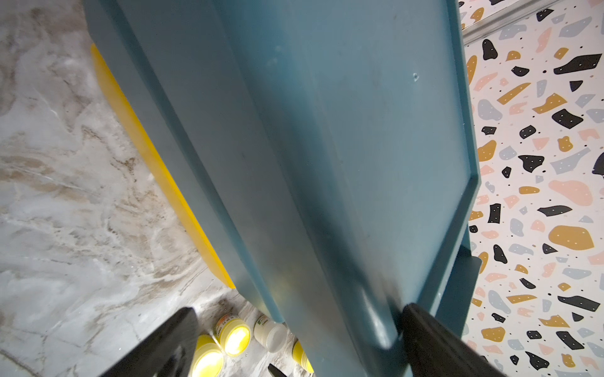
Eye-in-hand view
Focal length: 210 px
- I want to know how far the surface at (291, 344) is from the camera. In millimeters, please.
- That's 330 mm.
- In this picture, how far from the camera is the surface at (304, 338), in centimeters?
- It's roughly 11.7 cm from the lens.
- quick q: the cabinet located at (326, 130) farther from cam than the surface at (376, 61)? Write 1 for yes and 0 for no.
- 0
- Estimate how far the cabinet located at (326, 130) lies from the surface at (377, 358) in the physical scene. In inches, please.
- ~3.1 in
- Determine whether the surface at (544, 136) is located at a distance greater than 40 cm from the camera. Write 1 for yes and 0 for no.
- 1
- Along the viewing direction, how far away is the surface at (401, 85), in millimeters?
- 101 mm from the camera.
